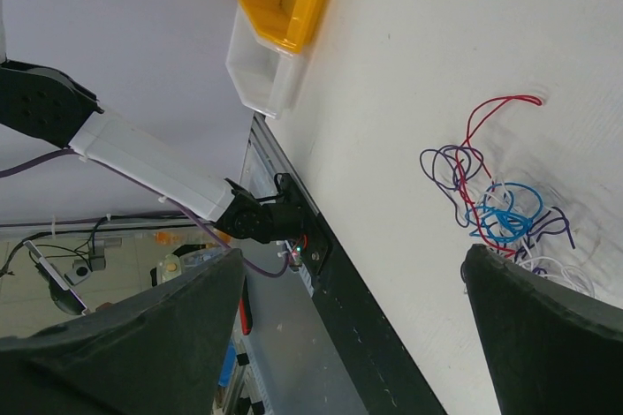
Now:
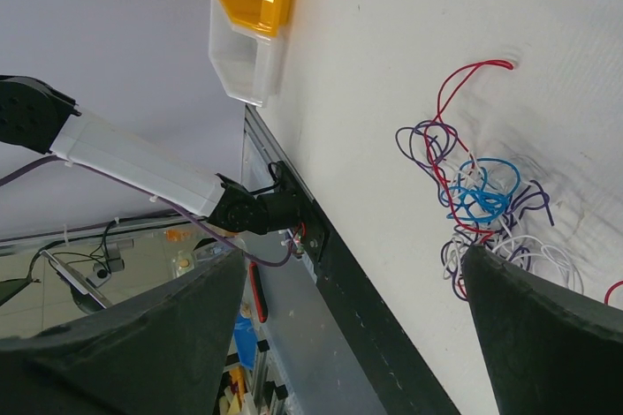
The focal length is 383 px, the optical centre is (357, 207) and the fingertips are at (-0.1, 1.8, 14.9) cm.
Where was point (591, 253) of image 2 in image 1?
[605, 278]
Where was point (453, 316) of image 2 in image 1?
[460, 334]
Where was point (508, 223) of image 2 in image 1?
[528, 245]
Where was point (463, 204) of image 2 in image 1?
[484, 224]
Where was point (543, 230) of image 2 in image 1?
[558, 253]
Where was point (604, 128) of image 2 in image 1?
out of view
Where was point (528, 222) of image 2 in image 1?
[544, 245]
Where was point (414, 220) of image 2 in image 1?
[429, 238]
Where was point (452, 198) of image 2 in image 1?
[477, 217]
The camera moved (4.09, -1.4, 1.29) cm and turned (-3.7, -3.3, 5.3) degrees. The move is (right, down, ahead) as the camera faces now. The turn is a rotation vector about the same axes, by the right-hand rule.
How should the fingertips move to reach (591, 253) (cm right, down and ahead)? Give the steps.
Match in image 1: (605, 278)
Lens distortion: small
Without the rotation = (605, 278) rotated by (3.7, 3.3, -5.3) degrees = (640, 230)
Shift in x = 640 − 591 = 49 px
Pixels from centre = 640 − 357 = 283 px
Depth = (focal length × move right − pixels from centre × move ahead) ÷ shift = (383 × 4.09 − 283 × 1.29) ÷ 49 = (1566.47 − 365.07) ÷ 49 = 1201.4 ÷ 49 = 24.5 cm
Right of the camera = (x − centre x) × depth ÷ focal length = (591 − 357) × 24.5 ÷ 383 = 15.0 cm
Down from the camera = (y − centre y) × depth ÷ focal length = (253 − 207) × 24.5 ÷ 383 = 2.9 cm
From the fingertips = (right, down, depth) − fingertips = (15.0, 2.9, 24.5) − (-0.1, 1.8, 14.9) = (15.1, 1.1, 9.6) cm
Between the fingers? no
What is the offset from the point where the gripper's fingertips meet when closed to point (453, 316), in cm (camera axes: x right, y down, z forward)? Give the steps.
Match in image 1: (460, 334)
Lens distortion: small
Without the rotation = (460, 334) rotated by (3.7, 3.3, -5.3) degrees = (492, 298)
Shift in x = 492 − 453 = 39 px
Pixels from centre = 492 − 357 = 135 px
Depth = (focal length × move right − pixels from centre × move ahead) ÷ shift = (383 × 4.09 − 135 × 1.29) ÷ 39 = (1566.47 − 174.15) ÷ 39 = 1392.32 ÷ 39 = 35.7 cm
Right of the camera = (x − centre x) × depth ÷ focal length = (453 − 357) × 35.7 ÷ 383 = 8.9 cm
Down from the camera = (y − centre y) × depth ÷ focal length = (316 − 207) × 35.7 ÷ 383 = 10.2 cm
From the fingertips = (right, down, depth) − fingertips = (8.9, 10.2, 35.7) − (-0.1, 1.8, 14.9) = (9.0, 8.4, 20.8) cm
Between the fingers? no
